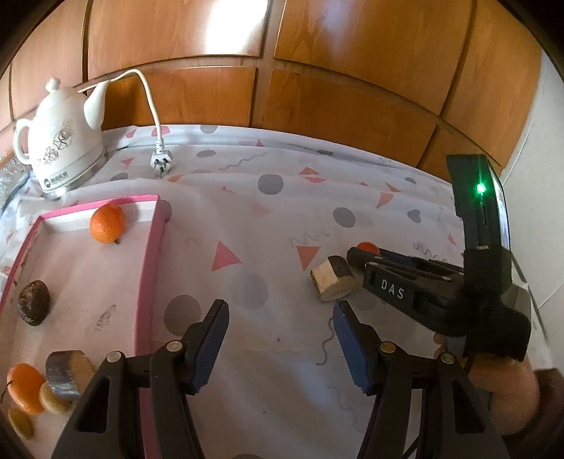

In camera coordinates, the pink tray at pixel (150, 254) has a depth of 14.7 centimetres.
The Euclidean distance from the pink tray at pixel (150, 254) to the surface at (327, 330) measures 15.2 centimetres.
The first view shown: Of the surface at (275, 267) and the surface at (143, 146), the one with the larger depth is the surface at (143, 146).
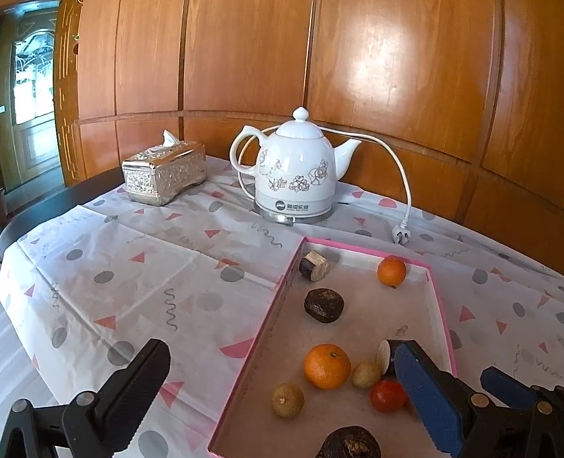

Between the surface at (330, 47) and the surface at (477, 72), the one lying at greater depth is the surface at (330, 47).
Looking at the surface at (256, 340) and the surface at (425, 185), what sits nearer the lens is the surface at (256, 340).
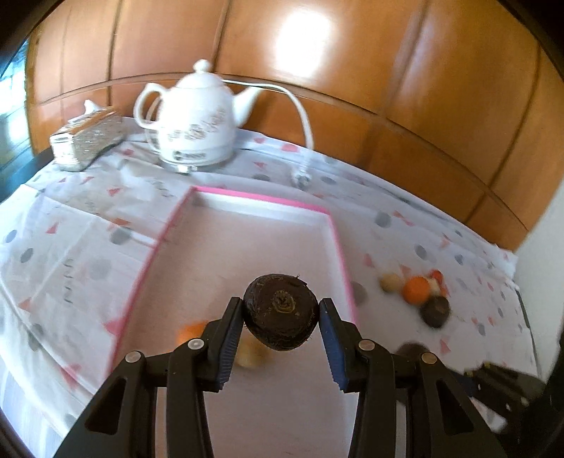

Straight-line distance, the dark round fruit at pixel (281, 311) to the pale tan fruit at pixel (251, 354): 6.0 centimetres.
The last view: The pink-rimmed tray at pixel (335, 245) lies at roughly 24.3 centimetres from the camera.
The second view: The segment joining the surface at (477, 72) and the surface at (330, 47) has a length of 30.9 centimetres.
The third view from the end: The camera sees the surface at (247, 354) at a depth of 13.6 centimetres.
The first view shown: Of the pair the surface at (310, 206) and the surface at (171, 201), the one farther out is the surface at (310, 206).
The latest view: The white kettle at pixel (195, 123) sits 28.1 centimetres from the camera.
